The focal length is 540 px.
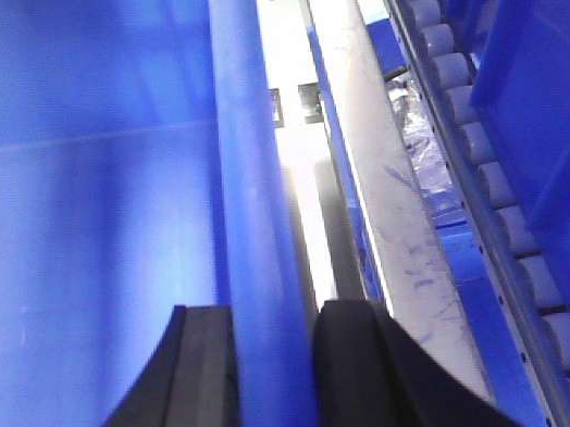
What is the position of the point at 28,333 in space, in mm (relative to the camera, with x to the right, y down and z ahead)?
(-133, 62, 276)

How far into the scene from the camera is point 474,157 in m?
0.366

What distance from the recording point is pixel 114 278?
0.288m

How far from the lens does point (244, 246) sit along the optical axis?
12.1cm

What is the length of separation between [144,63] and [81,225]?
99mm

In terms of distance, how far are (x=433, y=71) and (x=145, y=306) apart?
0.936 feet

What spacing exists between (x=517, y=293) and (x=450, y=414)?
0.274 m

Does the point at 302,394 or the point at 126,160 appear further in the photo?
the point at 126,160

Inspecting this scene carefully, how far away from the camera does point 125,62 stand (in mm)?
272

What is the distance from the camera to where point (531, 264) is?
0.321 m

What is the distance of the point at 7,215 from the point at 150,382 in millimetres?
263

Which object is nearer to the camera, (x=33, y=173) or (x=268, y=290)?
(x=268, y=290)

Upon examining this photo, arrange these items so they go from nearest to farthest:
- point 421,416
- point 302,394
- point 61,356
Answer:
point 421,416 → point 302,394 → point 61,356

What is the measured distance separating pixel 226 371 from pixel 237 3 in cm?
12.4

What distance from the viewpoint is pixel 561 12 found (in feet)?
0.790

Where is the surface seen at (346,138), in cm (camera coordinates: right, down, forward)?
(3.8, -4.7, 32.9)

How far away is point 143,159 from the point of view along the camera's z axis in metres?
0.316

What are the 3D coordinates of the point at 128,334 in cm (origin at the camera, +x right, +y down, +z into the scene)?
(-8.0, 6.2, 27.4)

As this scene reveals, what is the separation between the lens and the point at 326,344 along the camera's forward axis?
94 millimetres

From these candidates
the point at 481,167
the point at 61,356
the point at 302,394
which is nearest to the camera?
the point at 302,394

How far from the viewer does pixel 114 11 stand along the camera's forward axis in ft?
0.791

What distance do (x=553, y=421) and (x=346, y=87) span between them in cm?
23.0
